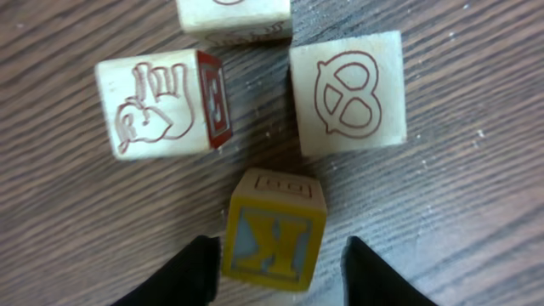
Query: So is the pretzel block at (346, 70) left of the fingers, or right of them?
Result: right
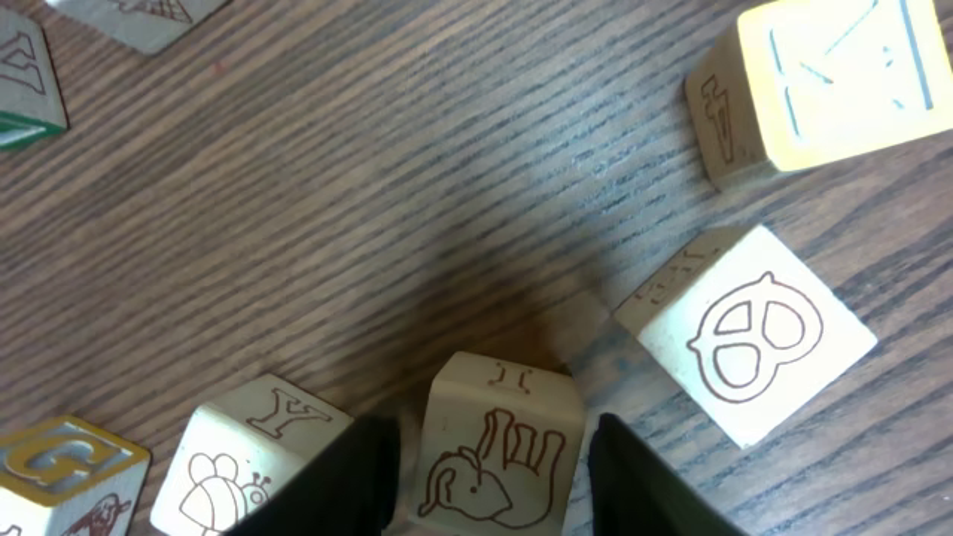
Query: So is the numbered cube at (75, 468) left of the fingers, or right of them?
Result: left
